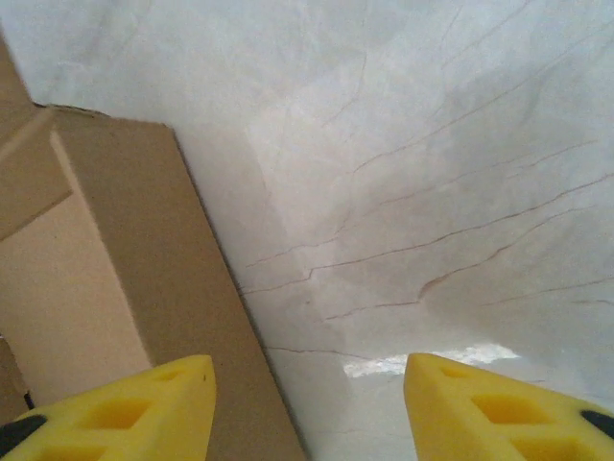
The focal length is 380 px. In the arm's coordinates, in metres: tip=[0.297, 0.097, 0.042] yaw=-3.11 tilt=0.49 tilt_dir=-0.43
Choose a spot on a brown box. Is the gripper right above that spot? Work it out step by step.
Brown box: pixel (116, 283)
Spot straight below the gripper: (351, 318)
Error right in the image ≈ -0.050 m
Error up in the image ≈ 0.020 m
Image right, in the arm's axes = (cos(yaw), sin(yaw)) = (cos(-3.11), sin(-3.11)) = (-1.000, -0.032)
Image up, in the arm's axes = (-sin(yaw), cos(yaw)) = (0.032, -1.000)
Move = error right · image right + error up · image up = -0.050 · (-1.000, -0.032) + 0.020 · (0.032, -1.000) = (0.051, -0.018) m
New position = tip + move = (0.297, 0.097) + (0.051, -0.018) = (0.348, 0.079) m
Distance to move = √(0.051² + (-0.018)²) = 0.054 m
Lined up (within 0.02 m)? 0.054 ≥ 0.02, so no
